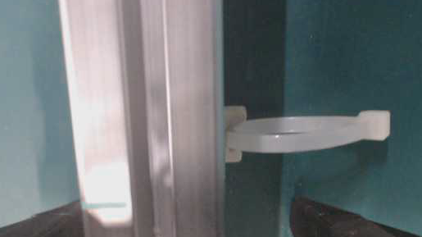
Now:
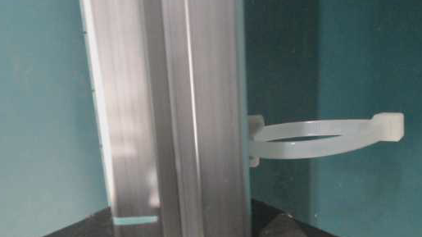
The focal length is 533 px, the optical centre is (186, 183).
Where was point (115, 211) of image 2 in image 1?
moved
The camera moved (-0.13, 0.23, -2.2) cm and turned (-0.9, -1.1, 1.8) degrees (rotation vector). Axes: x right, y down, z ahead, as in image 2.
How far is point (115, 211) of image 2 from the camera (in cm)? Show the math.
Match in image 1: it moved, so can't triangulate
Depth by eye ≈ 12.0 cm
